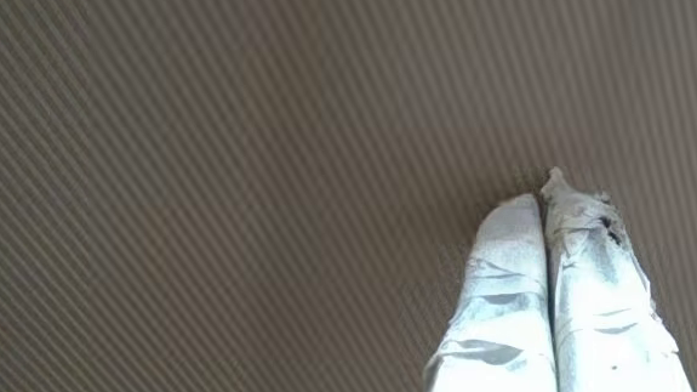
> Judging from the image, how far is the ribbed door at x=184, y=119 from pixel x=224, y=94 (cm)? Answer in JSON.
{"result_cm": 1.4}
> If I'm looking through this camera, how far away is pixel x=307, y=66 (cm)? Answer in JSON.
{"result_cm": 21.5}
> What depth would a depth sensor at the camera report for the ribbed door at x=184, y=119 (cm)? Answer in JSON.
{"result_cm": 22.4}
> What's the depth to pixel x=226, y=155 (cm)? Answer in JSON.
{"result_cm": 22.7}
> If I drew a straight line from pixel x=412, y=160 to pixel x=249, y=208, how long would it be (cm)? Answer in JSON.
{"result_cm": 4.9}
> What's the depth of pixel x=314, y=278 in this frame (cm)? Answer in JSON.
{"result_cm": 23.9}
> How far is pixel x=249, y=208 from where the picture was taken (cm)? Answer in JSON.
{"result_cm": 23.2}
